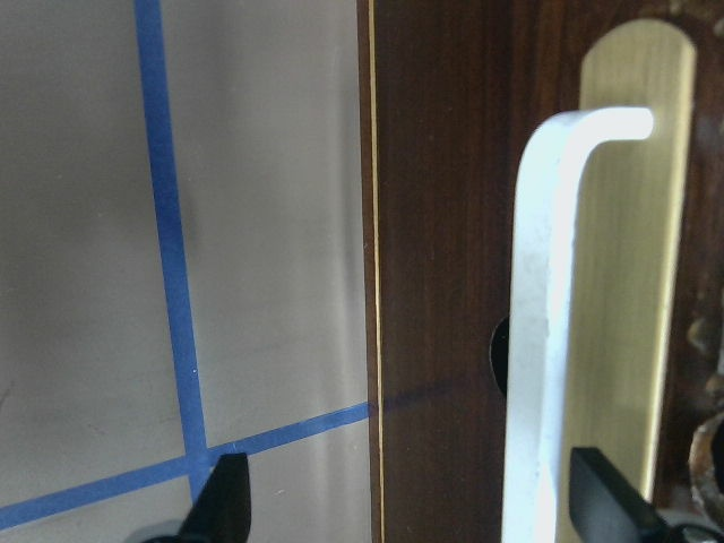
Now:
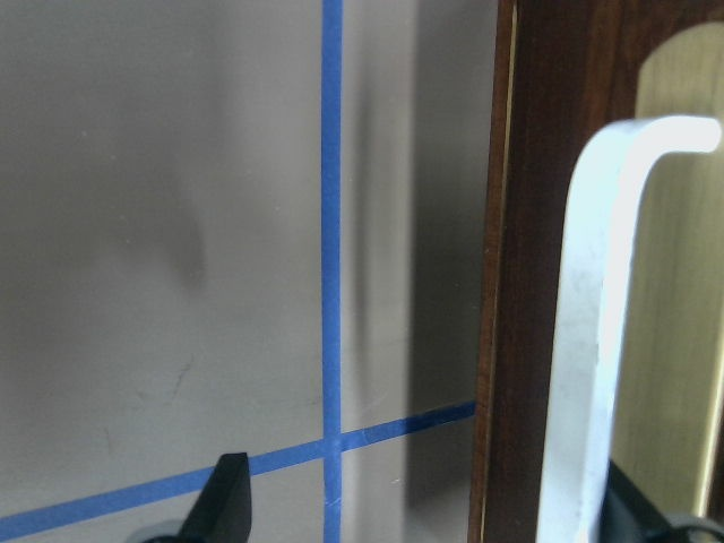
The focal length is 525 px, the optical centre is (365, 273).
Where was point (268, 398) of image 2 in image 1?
[113, 419]
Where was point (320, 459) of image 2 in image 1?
[184, 477]
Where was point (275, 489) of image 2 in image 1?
[132, 511]
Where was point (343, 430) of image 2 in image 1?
[209, 445]
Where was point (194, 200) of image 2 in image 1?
out of view
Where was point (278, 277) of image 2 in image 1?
[110, 289]
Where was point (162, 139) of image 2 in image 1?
out of view
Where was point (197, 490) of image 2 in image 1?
[36, 520]
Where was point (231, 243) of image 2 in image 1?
[45, 256]
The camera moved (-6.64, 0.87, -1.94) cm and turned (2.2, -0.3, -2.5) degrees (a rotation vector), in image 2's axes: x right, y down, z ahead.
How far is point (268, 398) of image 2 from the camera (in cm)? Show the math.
Same point in image 1: (113, 419)
Lens distortion: small
Corrected for the turn = (113, 419) rotated by (-2.2, 0.3, 2.5) degrees = (107, 429)
Parallax in x = 107 − 268 = -161 px
Pixels from centre = 107 − 365 = -258 px
Depth = (focal length × move right − pixels from centre × move ahead) ÷ parallax = (525 × (-6.64) − (-258) × (-1.94)) ÷ (-161) = (-3486 − 500.52) ÷ (-161) = -3986.52 ÷ (-161) = 24.8 cm
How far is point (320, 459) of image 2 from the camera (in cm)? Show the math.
Same point in image 1: (184, 477)
Lens distortion: small
Corrected for the turn = (184, 477) rotated by (-2.2, 0.3, 2.5) degrees = (175, 492)
Parallax in x = 175 − 320 = -145 px
Pixels from centre = 175 − 365 = -190 px
Depth = (focal length × move right − pixels from centre × move ahead) ÷ parallax = (525 × (-6.64) − (-190) × (-1.94)) ÷ (-145) = (-3486 − 368.6) ÷ (-145) = -3854.6 ÷ (-145) = 26.6 cm
